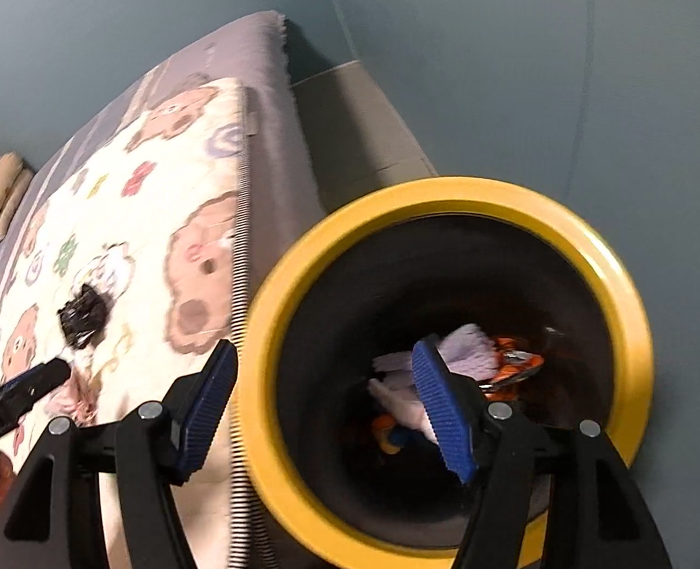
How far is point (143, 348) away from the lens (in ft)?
0.938

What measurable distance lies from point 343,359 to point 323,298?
0.260 feet

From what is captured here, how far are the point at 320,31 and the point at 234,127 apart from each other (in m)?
1.285

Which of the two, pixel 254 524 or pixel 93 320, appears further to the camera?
pixel 93 320

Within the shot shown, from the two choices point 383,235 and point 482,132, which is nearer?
point 383,235

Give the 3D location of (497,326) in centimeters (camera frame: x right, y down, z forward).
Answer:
(15.4, 4.5, 32.3)

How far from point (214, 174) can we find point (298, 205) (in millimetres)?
125

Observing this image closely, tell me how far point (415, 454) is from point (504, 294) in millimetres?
221

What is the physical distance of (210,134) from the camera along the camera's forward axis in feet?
1.447

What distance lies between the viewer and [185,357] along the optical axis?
262mm

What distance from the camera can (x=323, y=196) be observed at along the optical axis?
40.92 inches

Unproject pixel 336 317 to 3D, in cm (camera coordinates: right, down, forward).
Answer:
(-1.1, 2.8, 27.9)

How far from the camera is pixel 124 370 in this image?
0.283 meters

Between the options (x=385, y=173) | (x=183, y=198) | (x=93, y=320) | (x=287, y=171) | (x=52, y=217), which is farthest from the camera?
(x=385, y=173)

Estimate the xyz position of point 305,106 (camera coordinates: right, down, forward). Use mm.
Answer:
(-194, -802, 1344)

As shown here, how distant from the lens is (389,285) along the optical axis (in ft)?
0.961

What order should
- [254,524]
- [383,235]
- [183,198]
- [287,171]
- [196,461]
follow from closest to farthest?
1. [196,461]
2. [254,524]
3. [383,235]
4. [183,198]
5. [287,171]

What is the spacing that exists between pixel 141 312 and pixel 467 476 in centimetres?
35.2

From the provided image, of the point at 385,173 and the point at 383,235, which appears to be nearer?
the point at 383,235

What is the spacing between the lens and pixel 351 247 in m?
0.253

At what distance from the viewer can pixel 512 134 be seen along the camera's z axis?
39.0 centimetres

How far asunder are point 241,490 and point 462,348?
0.230 m

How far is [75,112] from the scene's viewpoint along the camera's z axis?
3.900 feet
